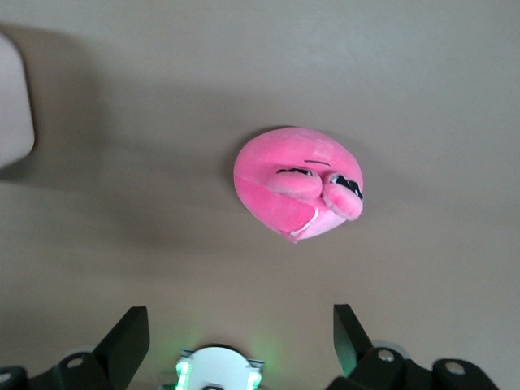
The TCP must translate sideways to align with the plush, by 5.2 cm right.
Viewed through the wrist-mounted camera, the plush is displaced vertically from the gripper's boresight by 5.6 cm up.
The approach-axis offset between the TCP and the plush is 18.1 cm.
